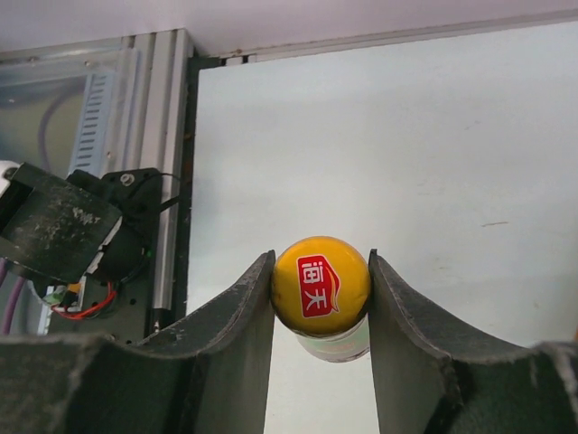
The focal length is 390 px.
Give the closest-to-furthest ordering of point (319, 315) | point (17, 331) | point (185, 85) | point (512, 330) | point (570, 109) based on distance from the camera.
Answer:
point (319, 315)
point (512, 330)
point (570, 109)
point (17, 331)
point (185, 85)

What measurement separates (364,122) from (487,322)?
246 millimetres

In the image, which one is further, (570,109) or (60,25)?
(60,25)

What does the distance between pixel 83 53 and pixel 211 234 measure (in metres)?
0.34

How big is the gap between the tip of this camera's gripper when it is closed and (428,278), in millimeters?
251

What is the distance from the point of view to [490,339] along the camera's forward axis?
0.227 feet

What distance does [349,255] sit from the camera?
0.12 meters

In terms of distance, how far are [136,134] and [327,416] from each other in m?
0.38

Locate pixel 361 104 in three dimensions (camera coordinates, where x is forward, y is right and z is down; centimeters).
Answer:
(44.7, 8.5, -13.1)

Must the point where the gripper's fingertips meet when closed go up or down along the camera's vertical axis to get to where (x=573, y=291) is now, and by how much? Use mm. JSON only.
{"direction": "down", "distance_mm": 52}

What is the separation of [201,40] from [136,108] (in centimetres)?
14.0

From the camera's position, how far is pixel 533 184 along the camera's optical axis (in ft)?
1.23

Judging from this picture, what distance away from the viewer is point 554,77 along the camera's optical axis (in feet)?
1.35

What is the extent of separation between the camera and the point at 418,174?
1.322ft

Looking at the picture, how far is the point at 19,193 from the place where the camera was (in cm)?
31.1

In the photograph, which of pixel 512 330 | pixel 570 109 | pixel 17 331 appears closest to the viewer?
pixel 512 330

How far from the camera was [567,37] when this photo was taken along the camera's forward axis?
0.43 meters

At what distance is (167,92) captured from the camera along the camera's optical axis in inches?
20.06

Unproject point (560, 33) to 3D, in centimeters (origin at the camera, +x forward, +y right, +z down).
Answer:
(43.1, 32.4, -22.0)

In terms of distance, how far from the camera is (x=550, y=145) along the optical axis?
38.6cm

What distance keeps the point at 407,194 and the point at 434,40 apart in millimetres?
211

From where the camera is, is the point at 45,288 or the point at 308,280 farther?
the point at 45,288

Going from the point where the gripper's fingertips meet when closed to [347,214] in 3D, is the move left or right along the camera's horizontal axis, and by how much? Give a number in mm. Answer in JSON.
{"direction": "right", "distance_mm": 48}

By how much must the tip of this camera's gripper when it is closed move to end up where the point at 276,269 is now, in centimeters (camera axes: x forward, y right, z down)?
(-2.1, -1.7, 0.0)

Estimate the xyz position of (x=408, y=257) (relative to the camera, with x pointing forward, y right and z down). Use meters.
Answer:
(0.375, 0.118, 0.040)

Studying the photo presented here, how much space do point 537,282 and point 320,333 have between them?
31.6 centimetres
